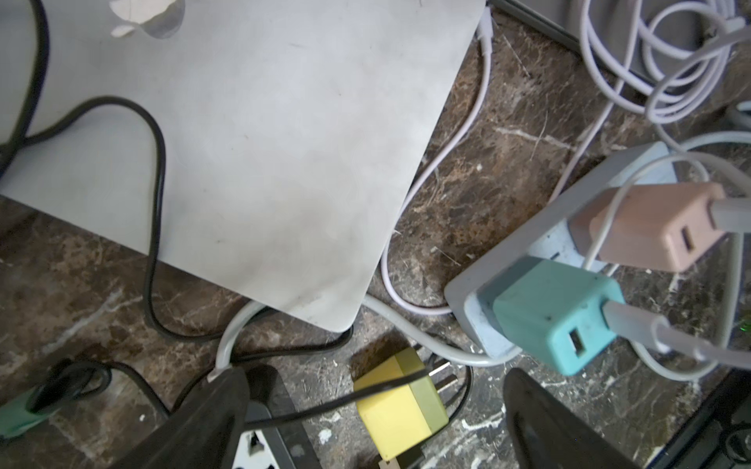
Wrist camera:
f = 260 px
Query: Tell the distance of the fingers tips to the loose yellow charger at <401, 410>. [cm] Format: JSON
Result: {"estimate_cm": 7.0}
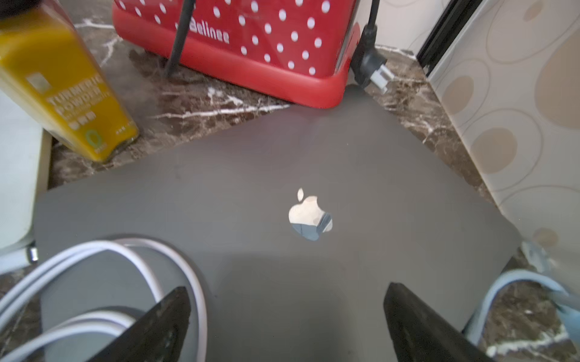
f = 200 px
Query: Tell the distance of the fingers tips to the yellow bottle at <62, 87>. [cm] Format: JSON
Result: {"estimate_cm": 16.8}
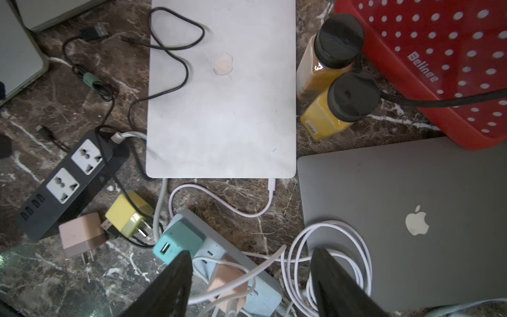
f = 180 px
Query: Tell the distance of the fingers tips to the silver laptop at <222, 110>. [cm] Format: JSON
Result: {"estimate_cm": 20.0}
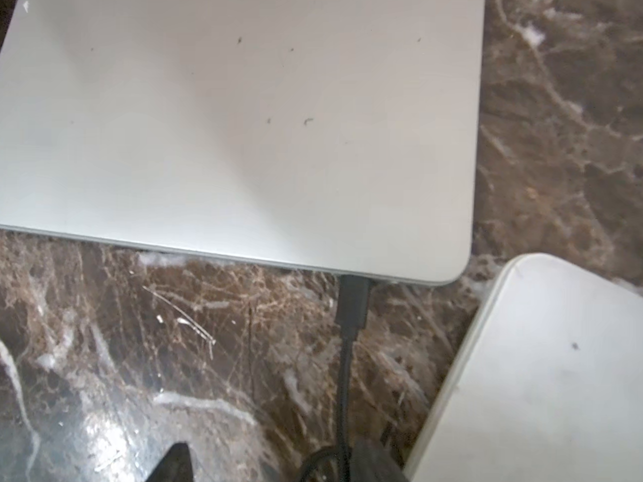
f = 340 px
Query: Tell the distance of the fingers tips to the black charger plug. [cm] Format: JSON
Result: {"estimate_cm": 5.1}
